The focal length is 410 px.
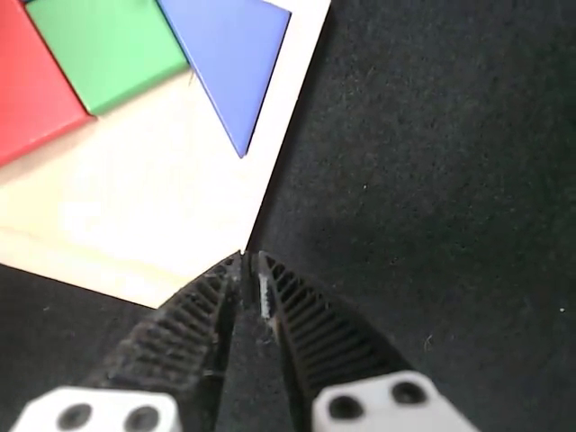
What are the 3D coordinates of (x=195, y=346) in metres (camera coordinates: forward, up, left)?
(0.090, -0.030, 0.019)

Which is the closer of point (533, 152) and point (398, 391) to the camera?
point (398, 391)

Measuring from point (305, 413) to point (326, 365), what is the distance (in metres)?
0.010

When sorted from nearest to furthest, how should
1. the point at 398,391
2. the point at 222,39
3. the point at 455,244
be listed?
the point at 398,391
the point at 222,39
the point at 455,244

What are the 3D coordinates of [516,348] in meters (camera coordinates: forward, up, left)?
(0.173, -0.059, -0.098)

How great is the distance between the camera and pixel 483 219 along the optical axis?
0.516 feet

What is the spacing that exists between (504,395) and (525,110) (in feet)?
0.399

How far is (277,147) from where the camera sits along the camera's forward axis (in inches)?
5.78

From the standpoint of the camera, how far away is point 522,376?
0.580ft

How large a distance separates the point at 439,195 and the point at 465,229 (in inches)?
0.71

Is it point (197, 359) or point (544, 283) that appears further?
point (544, 283)

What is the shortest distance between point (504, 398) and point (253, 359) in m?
0.112

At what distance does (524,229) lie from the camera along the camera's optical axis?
0.159 m

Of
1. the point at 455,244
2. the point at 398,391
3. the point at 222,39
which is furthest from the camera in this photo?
the point at 455,244

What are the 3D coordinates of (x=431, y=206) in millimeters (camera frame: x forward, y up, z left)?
(155, 1, -56)

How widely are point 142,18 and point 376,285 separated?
12.7cm

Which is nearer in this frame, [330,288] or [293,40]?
[293,40]

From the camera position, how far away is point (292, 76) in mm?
141

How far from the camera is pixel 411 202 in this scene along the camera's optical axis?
15.4 centimetres

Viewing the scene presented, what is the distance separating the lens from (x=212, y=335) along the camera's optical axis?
9.4 centimetres

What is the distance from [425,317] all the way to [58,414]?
0.449 ft

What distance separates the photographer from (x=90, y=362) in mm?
167

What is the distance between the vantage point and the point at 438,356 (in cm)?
17.2
